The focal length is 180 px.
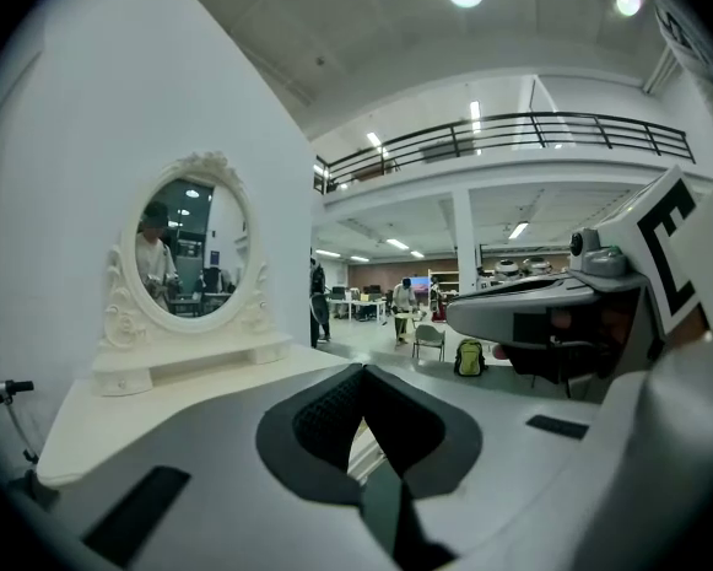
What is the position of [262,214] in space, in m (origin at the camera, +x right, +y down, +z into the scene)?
(-0.453, -0.336, 0.797)

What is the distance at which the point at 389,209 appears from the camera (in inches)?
119.47

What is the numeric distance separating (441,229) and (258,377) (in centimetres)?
435.1

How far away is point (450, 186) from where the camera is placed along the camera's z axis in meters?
2.110

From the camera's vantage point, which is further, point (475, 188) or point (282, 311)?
point (475, 188)

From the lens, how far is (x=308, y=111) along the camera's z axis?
127.82 inches

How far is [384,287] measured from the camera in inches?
201.22

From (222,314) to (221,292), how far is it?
94mm

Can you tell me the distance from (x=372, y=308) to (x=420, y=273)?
6.035 feet

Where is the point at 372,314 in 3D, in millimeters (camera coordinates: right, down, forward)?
(489, 912, 5686)

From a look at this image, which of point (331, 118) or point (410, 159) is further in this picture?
point (331, 118)

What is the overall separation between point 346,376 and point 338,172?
4210 millimetres

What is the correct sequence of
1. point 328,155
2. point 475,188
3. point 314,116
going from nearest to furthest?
point 475,188, point 314,116, point 328,155

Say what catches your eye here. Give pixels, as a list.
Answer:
- tabletop [198,386]

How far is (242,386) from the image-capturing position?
19.68 inches

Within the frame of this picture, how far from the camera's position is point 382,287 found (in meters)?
5.141

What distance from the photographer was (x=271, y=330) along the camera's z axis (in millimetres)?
832

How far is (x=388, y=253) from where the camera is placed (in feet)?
16.059
